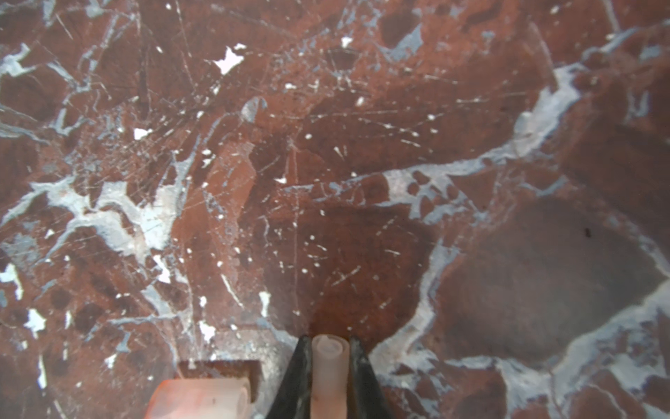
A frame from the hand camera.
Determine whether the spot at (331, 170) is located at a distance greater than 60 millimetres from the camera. Yes.
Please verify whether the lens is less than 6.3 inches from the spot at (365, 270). Yes.
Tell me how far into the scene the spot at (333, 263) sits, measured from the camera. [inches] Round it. 4 inches.
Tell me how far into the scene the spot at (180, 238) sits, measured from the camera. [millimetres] 104 millimetres.
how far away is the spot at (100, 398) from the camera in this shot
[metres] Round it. 0.11 metres.
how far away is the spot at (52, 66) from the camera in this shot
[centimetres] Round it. 11 centimetres.
